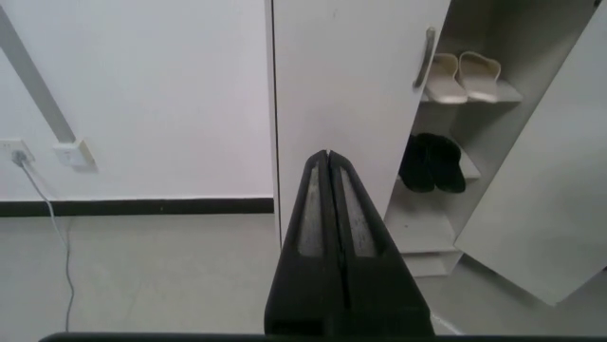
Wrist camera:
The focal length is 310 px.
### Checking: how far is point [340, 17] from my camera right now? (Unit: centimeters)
About 38.7 centimetres

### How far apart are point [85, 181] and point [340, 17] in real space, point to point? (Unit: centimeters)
About 86.8 centimetres

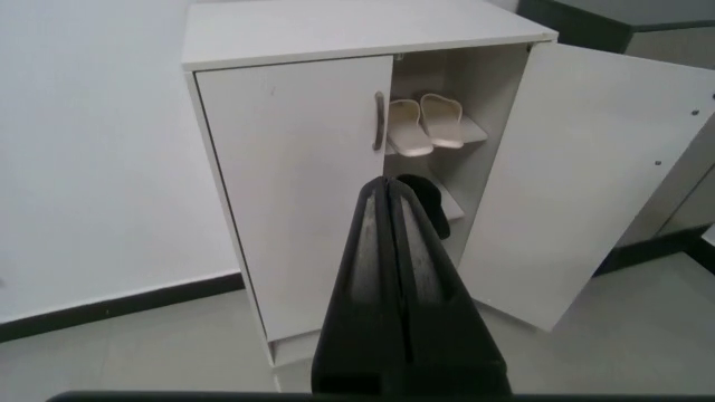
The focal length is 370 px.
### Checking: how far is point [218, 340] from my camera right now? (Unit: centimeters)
About 89.5 centimetres

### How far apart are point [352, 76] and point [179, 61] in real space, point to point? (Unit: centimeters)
About 34.0 centimetres

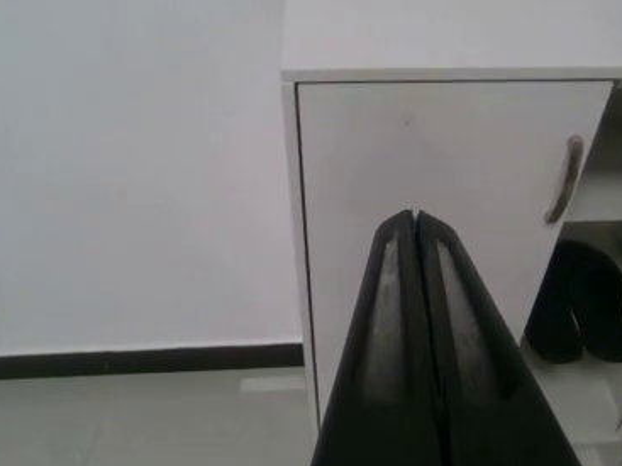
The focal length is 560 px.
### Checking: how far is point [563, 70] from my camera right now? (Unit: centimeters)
About 36.4 centimetres

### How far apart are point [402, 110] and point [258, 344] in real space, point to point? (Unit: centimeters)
About 68.1 centimetres

